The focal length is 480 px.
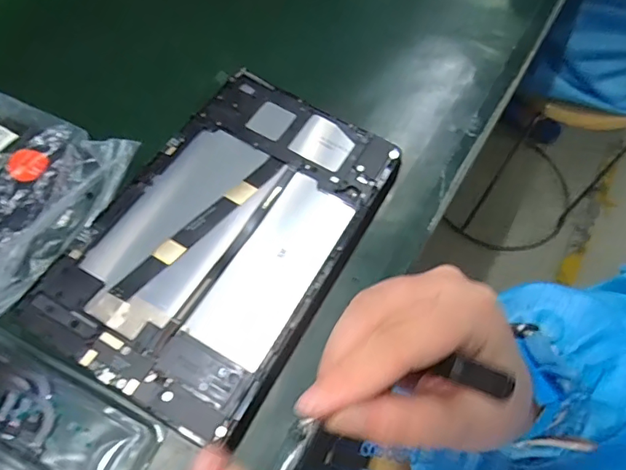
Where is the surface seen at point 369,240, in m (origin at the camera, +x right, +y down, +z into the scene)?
(0.041, 0.004, 0.341)

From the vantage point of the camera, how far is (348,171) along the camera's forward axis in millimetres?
347

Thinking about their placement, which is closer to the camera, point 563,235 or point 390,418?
point 390,418

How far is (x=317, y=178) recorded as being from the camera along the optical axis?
348mm

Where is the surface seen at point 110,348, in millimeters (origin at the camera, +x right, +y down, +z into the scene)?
(-116, 65, 283)

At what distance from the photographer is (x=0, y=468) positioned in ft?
0.903

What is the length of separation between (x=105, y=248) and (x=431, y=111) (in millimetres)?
284

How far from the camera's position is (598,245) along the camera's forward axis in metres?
1.230

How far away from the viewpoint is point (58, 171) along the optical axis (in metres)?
0.356

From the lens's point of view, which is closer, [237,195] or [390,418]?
[390,418]

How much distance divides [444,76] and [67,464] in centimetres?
40.6

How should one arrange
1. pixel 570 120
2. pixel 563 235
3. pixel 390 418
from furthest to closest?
1. pixel 563 235
2. pixel 570 120
3. pixel 390 418

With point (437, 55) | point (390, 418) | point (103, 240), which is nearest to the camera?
point (390, 418)

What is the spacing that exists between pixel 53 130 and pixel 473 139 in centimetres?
33.7

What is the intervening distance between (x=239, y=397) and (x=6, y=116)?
0.293 meters

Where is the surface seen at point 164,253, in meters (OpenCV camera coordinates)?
(-0.095, 0.012, 0.313)

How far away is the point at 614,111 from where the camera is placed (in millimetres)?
788

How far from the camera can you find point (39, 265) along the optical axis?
33.2 centimetres

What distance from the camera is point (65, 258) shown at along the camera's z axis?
30.7cm

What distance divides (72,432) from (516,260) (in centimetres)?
112.4

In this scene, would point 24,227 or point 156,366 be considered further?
point 24,227

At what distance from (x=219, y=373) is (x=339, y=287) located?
102 mm

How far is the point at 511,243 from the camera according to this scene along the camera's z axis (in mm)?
1189
